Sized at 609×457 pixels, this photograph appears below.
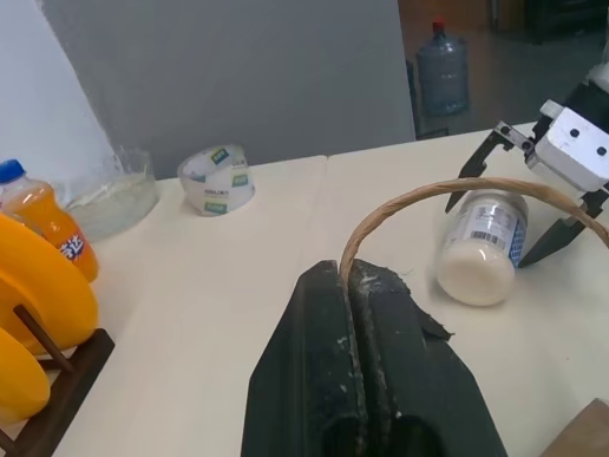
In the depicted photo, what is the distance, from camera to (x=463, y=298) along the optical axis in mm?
361

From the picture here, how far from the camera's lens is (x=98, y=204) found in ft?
1.916

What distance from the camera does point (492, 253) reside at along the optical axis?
0.332m

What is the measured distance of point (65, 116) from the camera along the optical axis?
0.714 metres

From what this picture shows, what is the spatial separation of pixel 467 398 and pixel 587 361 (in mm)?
299

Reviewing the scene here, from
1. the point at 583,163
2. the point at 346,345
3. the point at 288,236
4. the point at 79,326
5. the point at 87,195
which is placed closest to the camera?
the point at 346,345

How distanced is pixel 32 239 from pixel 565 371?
37.3cm

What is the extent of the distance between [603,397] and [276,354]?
294 millimetres

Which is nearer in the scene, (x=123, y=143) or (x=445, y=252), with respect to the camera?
(x=445, y=252)

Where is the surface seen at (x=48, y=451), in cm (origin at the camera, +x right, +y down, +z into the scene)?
(-19.3, 16.9, 34.5)

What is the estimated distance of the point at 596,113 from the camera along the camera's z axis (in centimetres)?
32.3

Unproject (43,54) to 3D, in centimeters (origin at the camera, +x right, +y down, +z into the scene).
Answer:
(-38.7, -25.7, 68.0)

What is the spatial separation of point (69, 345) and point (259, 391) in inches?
15.82

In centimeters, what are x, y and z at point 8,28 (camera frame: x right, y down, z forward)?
(-40.5, -27.4, 62.9)

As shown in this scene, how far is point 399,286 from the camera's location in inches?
3.18

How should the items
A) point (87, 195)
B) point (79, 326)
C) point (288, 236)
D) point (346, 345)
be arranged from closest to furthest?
point (346, 345), point (79, 326), point (288, 236), point (87, 195)

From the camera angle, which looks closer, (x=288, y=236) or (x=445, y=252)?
(x=445, y=252)

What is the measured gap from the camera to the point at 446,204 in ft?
1.585

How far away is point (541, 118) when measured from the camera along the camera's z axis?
34.7 centimetres

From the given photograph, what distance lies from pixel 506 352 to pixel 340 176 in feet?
1.078

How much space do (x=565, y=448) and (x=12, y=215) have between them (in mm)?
505

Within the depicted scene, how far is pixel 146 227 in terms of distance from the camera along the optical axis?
0.617m
